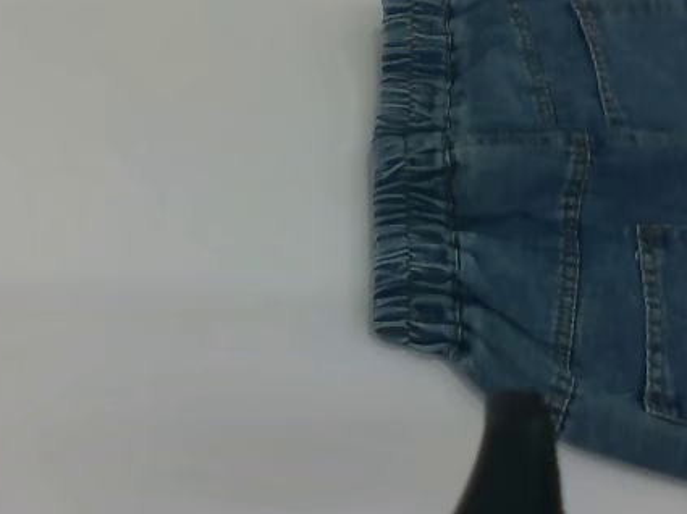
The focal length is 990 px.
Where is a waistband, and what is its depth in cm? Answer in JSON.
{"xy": [416, 217], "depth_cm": 52.0}
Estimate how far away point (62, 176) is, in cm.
52.3
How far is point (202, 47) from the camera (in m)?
0.589
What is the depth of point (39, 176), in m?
0.521
